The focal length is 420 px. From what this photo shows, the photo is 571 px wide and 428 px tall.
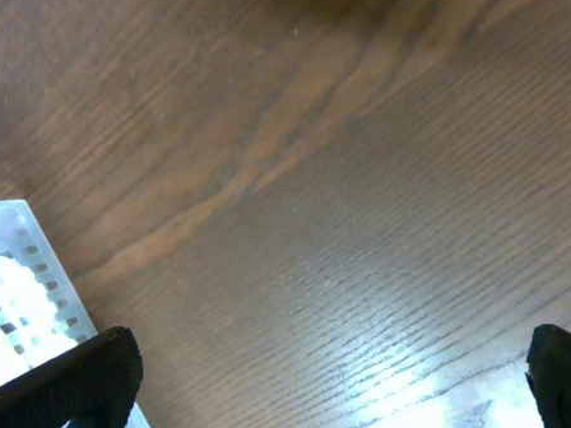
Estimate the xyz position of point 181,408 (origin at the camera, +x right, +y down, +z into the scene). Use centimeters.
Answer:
(-7.0, 13.3, 29.1)

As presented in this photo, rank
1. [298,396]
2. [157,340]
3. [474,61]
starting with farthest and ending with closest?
[157,340] > [298,396] > [474,61]

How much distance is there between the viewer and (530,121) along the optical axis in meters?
0.20

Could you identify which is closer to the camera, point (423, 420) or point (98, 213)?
point (423, 420)

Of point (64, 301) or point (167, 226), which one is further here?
point (64, 301)

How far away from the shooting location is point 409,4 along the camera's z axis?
211 millimetres

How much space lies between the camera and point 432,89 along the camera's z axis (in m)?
0.21

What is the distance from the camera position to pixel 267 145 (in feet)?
0.80

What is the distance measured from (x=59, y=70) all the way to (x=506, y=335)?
317 mm

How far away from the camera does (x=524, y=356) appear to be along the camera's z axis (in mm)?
222

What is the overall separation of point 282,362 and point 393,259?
98 mm

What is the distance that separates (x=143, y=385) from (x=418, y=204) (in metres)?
0.22

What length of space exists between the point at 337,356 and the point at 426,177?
0.12m

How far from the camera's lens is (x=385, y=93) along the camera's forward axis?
0.22 meters

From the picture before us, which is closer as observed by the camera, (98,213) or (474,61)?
(474,61)

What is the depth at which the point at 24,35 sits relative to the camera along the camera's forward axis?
0.28 m

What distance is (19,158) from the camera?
0.29 m

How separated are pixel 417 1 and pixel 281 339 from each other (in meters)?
0.21

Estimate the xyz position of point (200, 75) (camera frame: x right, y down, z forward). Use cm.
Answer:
(-4.9, -8.2, 24.9)

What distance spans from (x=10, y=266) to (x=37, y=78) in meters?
0.12

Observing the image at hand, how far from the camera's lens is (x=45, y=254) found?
0.29 metres

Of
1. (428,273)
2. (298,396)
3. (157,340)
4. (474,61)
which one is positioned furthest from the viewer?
(157,340)

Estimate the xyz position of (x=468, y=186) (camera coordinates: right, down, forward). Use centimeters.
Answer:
(10.0, -1.5, 21.7)
